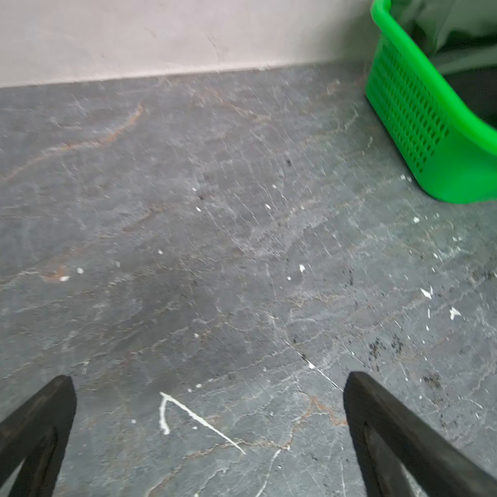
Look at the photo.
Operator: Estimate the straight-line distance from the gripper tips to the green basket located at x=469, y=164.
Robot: 292 mm
